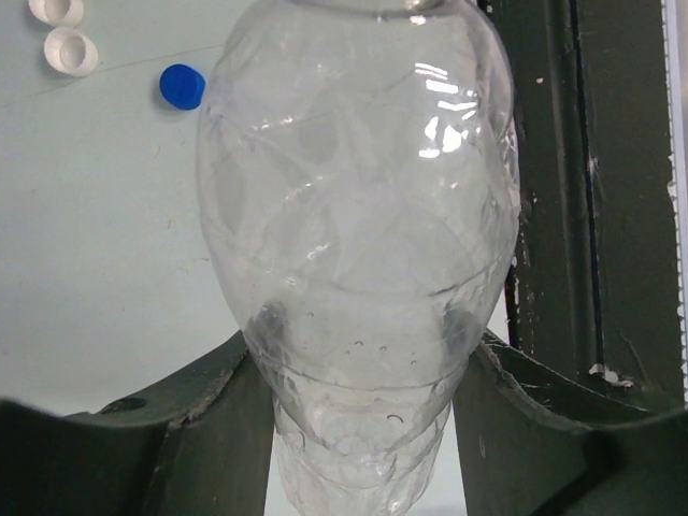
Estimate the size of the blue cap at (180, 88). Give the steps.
Actual span: about 2.9 cm
Opposite edges: (173, 104), (191, 68)
Span in pixels = sqrt((191 - 173)^2 + (104 - 68)^2) = 40 px
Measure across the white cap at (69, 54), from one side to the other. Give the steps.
Actual span: about 3.0 cm
Opposite edges: (61, 71), (80, 34)
Span in pixels = sqrt((80 - 61)^2 + (71 - 34)^2) = 42 px
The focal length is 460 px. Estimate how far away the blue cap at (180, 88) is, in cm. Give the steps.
Distance from the camera = focal length * actual span / span in pixels = 460 * 2.9 / 40 = 33.4 cm
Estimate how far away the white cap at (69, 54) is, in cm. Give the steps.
Distance from the camera = focal length * actual span / span in pixels = 460 * 3.0 / 42 = 32.9 cm
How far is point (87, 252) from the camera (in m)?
0.348
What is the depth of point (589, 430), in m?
0.054
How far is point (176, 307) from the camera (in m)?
0.350
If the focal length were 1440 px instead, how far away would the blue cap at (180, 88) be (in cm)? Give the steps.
Distance from the camera = focal length * actual span / span in pixels = 1440 * 2.9 / 40 = 104.4 cm
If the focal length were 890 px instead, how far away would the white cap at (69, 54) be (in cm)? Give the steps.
Distance from the camera = focal length * actual span / span in pixels = 890 * 3.0 / 42 = 63.6 cm
